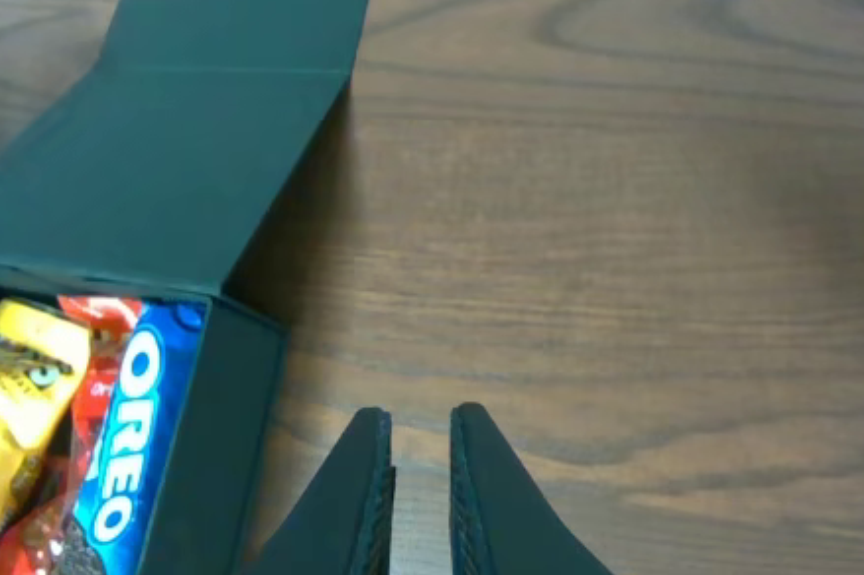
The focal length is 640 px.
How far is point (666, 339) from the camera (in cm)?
31.0
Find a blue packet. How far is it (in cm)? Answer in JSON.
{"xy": [105, 536], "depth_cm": 25.9}
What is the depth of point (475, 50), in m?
0.394
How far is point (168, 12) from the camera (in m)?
0.463
